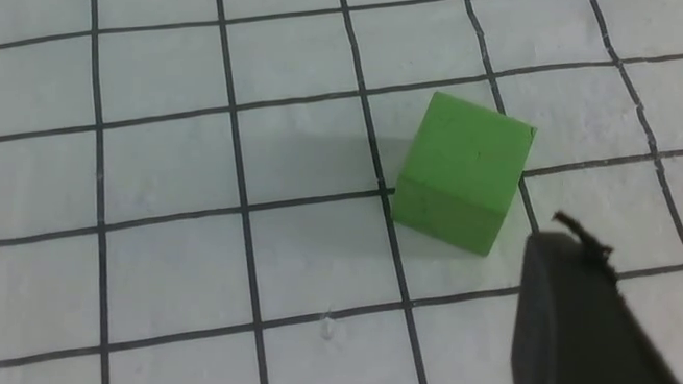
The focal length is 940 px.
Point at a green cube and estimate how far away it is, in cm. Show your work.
Location: (461, 173)
Opposite edges: (436, 237), (487, 109)
Size in pixels = sqrt((487 - 436)^2 + (237 - 109)^2) = 138 px
Actual size ≈ 4.6 cm
Distance = focal length * actual size / size in pixels = 940 * 4.6 / 138 = 31.3 cm
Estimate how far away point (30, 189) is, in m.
0.322
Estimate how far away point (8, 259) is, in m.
0.309
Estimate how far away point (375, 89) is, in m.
0.346
